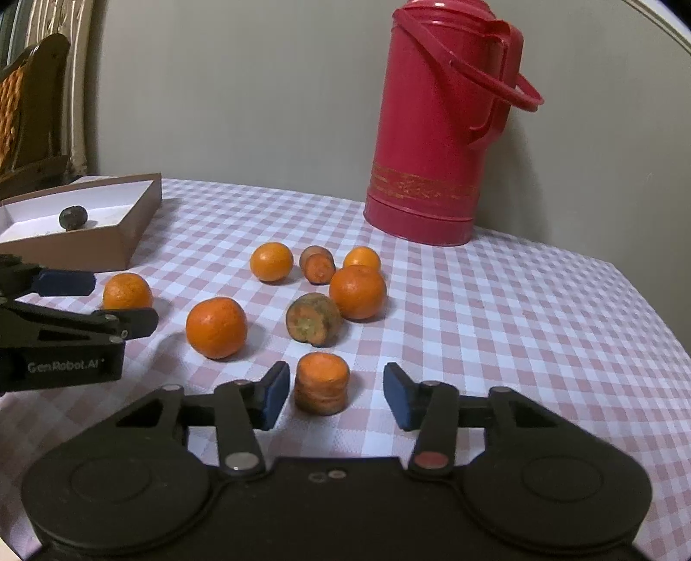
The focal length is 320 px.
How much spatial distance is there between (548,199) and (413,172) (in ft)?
0.925

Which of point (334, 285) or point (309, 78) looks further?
point (309, 78)

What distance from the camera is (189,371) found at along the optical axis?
6.94 inches

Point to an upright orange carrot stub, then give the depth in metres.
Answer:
(322, 382), 0.157 metres

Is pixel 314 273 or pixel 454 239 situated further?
pixel 454 239

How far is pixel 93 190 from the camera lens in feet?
1.202

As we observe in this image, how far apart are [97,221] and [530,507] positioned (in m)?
0.490

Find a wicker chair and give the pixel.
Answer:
[26,108]

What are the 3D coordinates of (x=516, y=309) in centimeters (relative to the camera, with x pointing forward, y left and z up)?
(27.7, -17.2, -1.6)

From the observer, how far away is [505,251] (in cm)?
39.8

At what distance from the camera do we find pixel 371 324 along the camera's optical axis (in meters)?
0.235

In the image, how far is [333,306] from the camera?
20.9 centimetres

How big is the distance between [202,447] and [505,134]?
21.11 inches

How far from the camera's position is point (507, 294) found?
0.298 meters

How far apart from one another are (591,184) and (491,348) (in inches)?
16.96

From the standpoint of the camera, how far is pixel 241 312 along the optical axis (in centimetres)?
18.8

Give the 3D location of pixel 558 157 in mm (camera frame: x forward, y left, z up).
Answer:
(401, -360, 220)

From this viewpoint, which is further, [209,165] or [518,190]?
[209,165]

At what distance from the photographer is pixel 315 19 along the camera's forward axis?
38.0 centimetres
